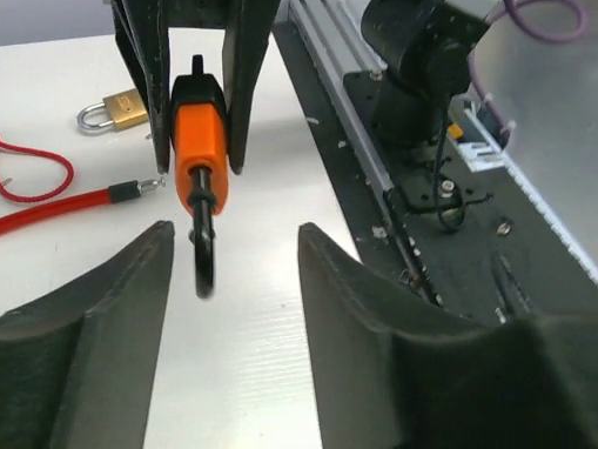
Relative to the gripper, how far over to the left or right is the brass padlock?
It's 11.7 centimetres left.

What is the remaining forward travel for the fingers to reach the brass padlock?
Roughly 26.8 centimetres.

